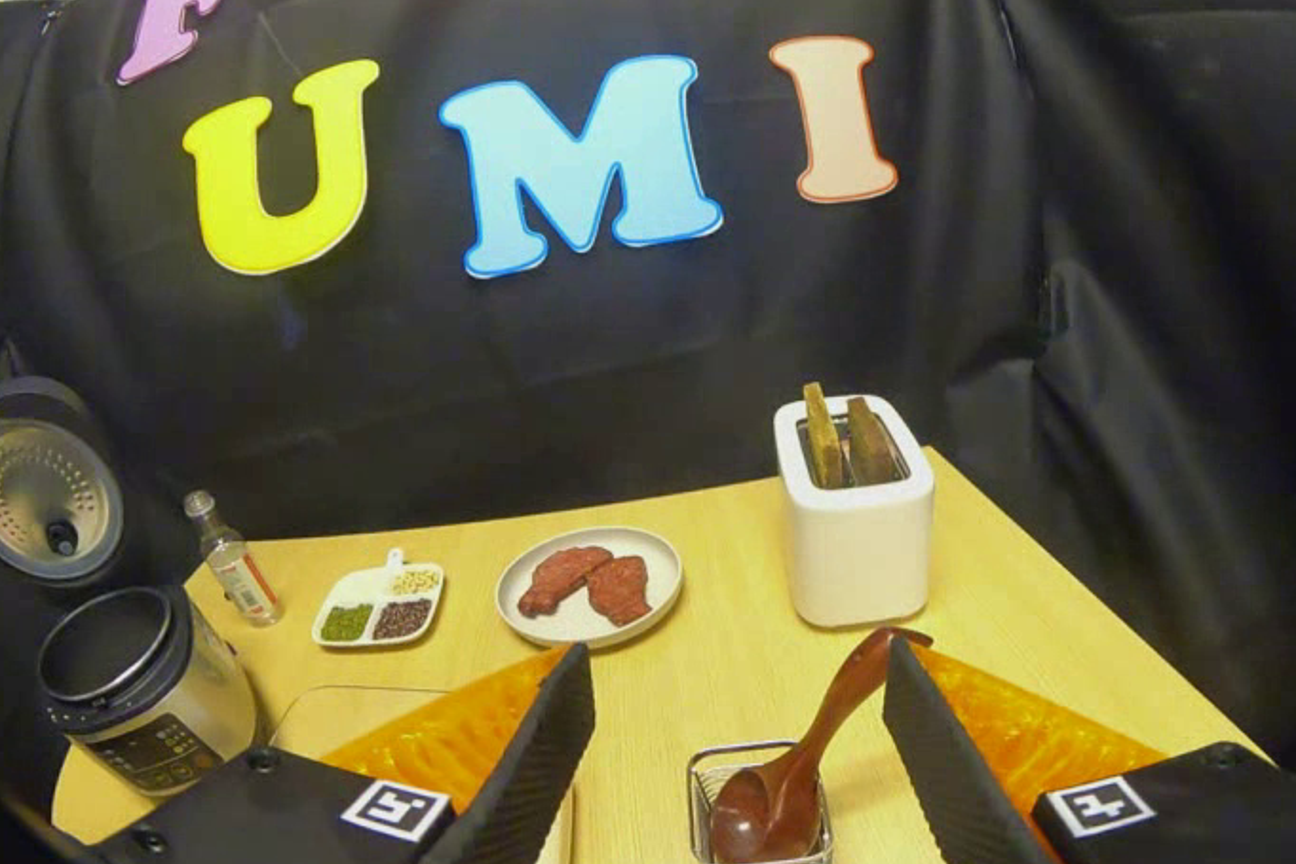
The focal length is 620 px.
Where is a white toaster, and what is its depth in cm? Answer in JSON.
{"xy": [856, 525], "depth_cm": 47.5}
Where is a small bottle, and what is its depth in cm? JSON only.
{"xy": [236, 563], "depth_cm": 50.7}
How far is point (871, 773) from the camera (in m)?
0.358
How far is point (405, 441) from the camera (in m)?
0.812
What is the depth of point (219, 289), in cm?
64.4
